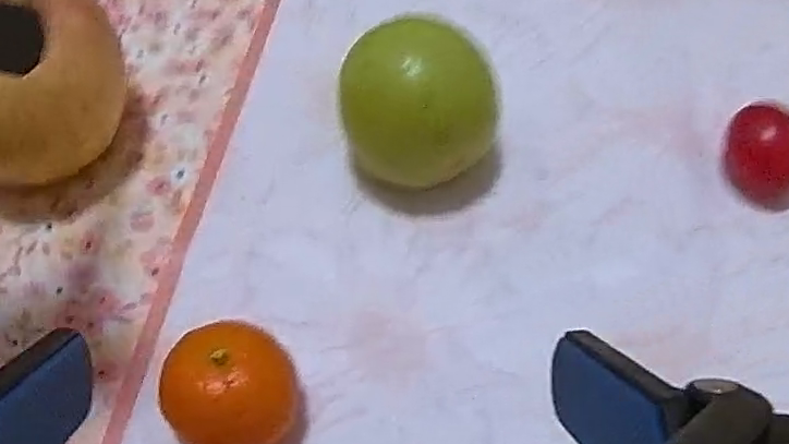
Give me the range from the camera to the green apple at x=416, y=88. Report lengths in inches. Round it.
approx. 10 inches

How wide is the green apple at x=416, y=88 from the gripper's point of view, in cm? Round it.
approx. 5 centimeters

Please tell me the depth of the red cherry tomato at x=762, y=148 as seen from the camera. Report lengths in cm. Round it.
approx. 24 centimeters

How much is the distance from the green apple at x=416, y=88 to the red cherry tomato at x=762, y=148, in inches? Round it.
approx. 5 inches

